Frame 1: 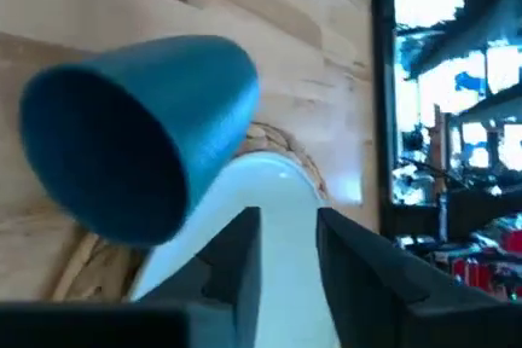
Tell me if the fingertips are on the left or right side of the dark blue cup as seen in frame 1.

Right

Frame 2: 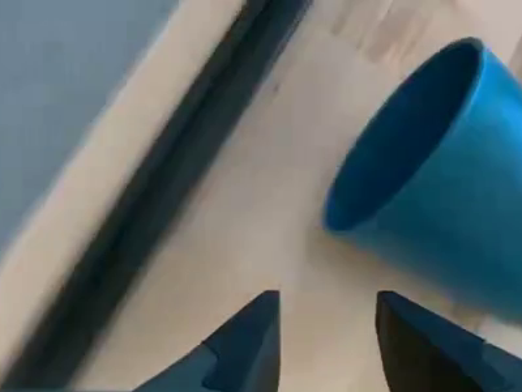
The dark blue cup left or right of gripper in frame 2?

Right

